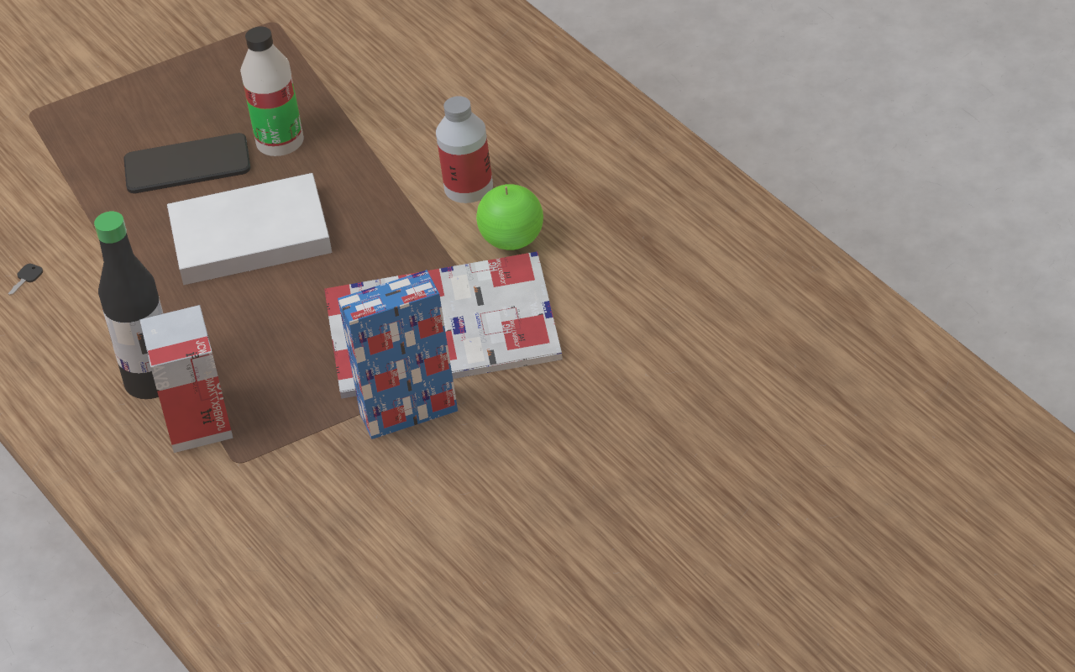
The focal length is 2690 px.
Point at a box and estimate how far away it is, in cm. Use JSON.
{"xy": [398, 354], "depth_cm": 275.5}
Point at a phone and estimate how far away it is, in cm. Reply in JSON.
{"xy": [186, 163], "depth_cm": 315.6}
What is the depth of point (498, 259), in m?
2.986
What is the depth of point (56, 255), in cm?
307.3
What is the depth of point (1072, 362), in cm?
378.7
